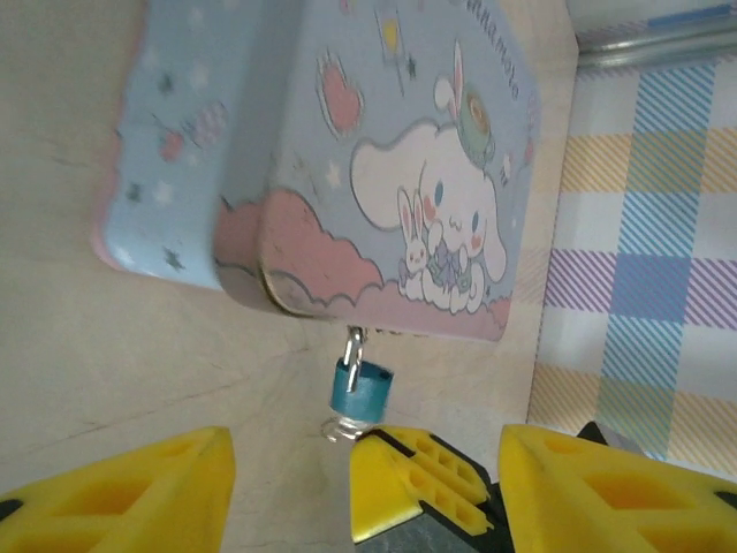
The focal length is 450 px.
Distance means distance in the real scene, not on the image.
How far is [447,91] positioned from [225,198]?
8.6 cm

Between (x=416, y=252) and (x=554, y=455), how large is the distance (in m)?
0.078

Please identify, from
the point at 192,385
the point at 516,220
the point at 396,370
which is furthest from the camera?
the point at 396,370

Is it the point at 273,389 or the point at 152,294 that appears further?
the point at 273,389

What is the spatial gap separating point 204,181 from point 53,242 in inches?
2.19

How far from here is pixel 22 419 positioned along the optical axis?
0.122m

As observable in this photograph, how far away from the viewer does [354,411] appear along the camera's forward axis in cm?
18.9

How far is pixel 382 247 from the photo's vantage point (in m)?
0.124

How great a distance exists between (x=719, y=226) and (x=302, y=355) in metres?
0.624

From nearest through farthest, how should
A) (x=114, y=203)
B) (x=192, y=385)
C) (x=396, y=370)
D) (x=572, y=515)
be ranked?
1. (x=572, y=515)
2. (x=114, y=203)
3. (x=192, y=385)
4. (x=396, y=370)

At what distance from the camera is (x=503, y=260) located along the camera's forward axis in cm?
21.1

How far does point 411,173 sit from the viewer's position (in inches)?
5.18

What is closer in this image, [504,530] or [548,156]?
[504,530]

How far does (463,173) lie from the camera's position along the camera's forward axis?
0.533 ft

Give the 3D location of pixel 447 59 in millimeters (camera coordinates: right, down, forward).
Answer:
(27, -69, 141)

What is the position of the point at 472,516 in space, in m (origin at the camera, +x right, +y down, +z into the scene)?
(0.048, 0.102, 0.192)

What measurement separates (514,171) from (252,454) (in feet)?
0.564

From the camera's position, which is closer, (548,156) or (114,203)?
(114,203)

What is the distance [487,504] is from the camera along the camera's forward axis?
20.7 centimetres

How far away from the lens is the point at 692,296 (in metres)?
0.589

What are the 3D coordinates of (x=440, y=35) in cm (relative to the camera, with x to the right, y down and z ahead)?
(2.4, -7.3, 13.6)

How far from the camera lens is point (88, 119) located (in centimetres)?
12.7

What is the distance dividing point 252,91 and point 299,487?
0.634 feet
